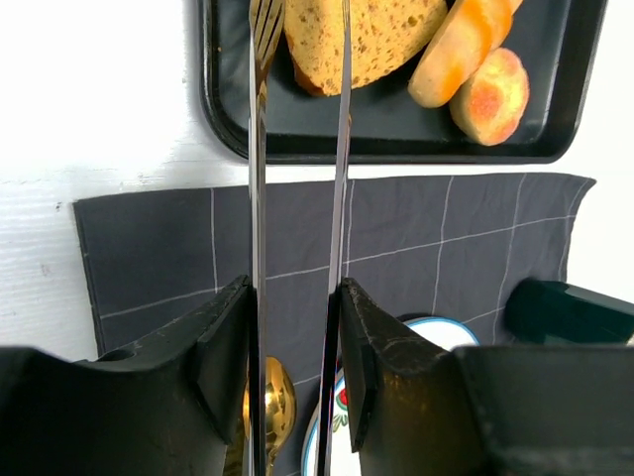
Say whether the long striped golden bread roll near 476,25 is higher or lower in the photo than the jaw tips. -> The long striped golden bread roll near 476,25 is higher in the photo.
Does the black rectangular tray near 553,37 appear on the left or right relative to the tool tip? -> Right.
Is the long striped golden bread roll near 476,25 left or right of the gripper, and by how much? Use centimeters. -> My estimate is 10.1 centimeters right.
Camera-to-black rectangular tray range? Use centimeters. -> Maybe 33.5 centimeters.
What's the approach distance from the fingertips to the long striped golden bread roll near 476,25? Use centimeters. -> Approximately 15.6 centimeters.
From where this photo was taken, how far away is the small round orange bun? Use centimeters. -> Estimated at 27.4 centimeters.
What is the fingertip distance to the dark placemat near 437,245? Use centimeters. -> About 21.4 centimeters.
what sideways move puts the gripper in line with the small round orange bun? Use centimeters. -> Just about 13.1 centimeters right.
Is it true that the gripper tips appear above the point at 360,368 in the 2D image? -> Yes.
